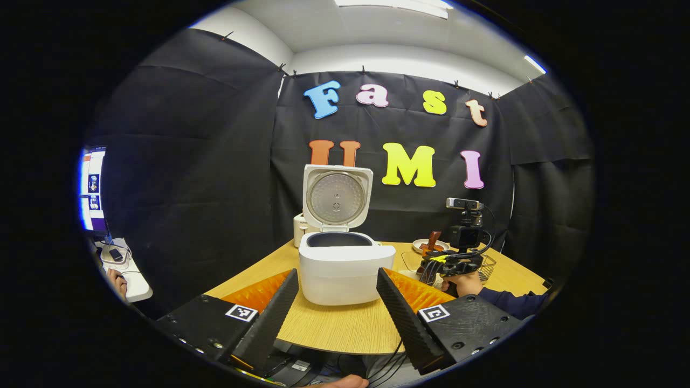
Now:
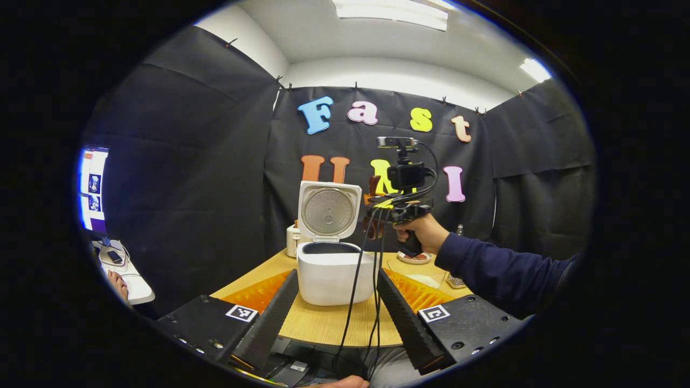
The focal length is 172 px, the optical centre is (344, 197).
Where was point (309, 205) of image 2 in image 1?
[315, 191]
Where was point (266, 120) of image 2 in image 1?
[271, 108]
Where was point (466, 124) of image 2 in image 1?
[480, 108]
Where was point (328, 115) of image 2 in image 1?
[335, 99]
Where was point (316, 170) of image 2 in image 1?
[325, 155]
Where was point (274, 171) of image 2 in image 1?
[280, 158]
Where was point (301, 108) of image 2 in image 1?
[306, 93]
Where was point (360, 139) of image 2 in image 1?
[371, 122]
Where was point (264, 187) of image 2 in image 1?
[271, 174]
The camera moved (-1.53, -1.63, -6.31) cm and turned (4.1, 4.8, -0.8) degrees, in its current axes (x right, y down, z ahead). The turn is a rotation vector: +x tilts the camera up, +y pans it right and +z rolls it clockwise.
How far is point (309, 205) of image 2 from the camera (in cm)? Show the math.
Same point in image 1: (315, 191)
Lens distortion: small
Corrected for the turn = (315, 191) rotated by (-4.1, -4.8, 0.8) degrees = (300, 203)
Parallax in x = 300 - 309 = -9 px, too small to triangulate
Depth by eye ~ 59.7 cm
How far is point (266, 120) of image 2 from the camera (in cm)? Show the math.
Same point in image 1: (271, 108)
Lens distortion: too large to triangulate
Depth by eye ~ 94.6 cm
